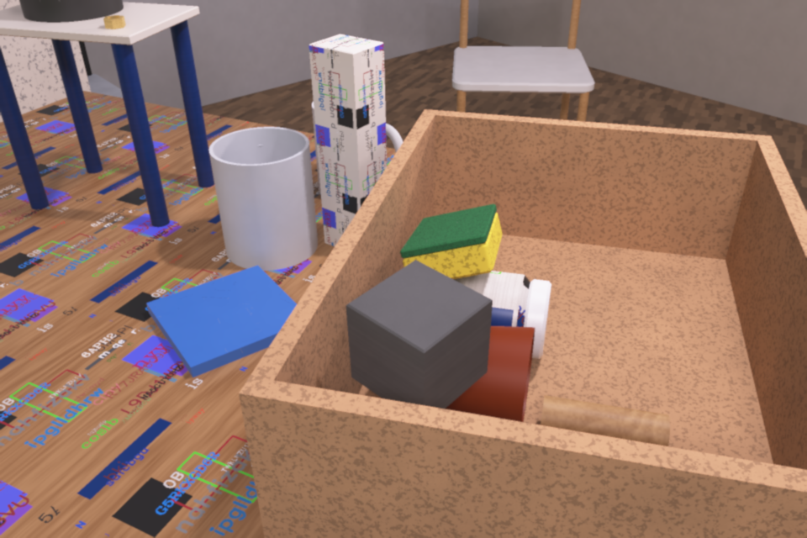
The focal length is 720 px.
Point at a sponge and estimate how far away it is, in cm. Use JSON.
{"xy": [456, 242], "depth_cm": 48.1}
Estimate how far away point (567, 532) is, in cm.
33.6
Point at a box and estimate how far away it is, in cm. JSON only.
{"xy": [348, 125], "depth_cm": 61.0}
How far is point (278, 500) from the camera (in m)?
0.379
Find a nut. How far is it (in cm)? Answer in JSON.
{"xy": [114, 22], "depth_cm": 63.8}
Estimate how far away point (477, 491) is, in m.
0.337
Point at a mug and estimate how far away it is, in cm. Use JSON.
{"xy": [265, 197], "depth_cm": 61.9}
